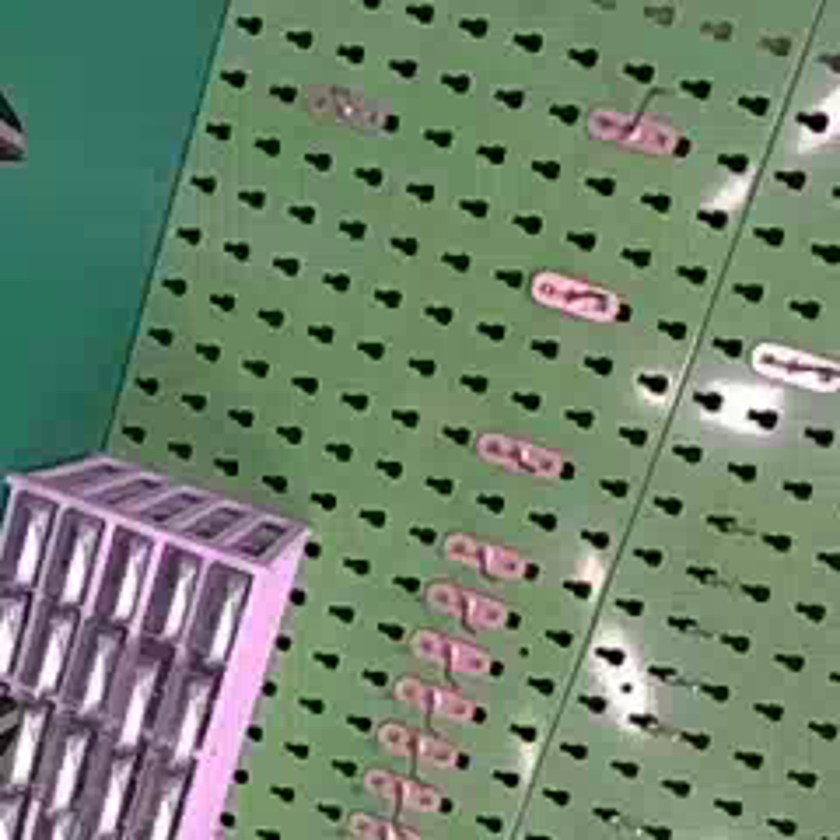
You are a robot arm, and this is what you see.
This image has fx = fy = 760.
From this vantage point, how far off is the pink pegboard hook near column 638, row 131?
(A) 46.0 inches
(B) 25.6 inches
(B)
